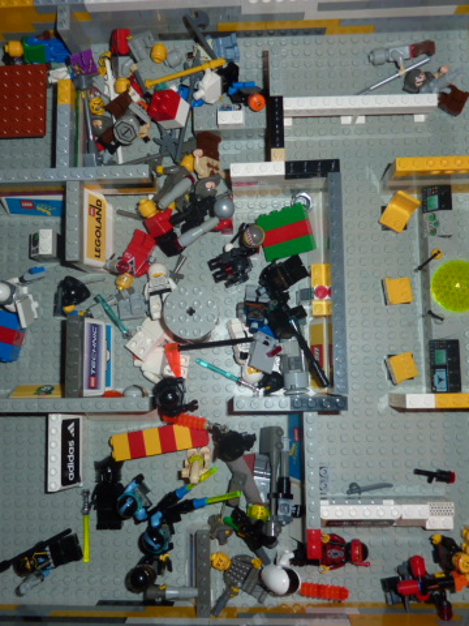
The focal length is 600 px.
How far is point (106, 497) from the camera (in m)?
0.37
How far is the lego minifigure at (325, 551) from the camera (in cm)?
36.6
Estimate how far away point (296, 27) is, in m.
0.40
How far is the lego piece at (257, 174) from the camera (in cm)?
36.0
